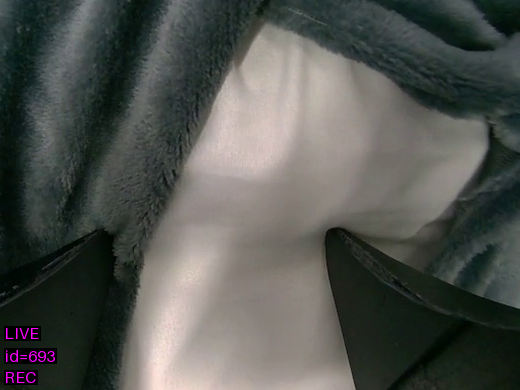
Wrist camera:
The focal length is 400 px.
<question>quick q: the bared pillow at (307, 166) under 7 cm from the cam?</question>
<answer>Nope.</answer>
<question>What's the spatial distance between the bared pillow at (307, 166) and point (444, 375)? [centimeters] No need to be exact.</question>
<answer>8 cm.</answer>
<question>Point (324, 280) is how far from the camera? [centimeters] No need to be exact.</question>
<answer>15 cm.</answer>
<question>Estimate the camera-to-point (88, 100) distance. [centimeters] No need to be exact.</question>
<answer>13 cm.</answer>
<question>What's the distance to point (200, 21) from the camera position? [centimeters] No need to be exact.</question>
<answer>12 cm.</answer>
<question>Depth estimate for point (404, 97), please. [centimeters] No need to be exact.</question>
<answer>13 cm.</answer>
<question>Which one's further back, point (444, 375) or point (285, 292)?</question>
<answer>Point (285, 292).</answer>
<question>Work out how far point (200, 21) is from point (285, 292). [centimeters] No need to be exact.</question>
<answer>10 cm.</answer>
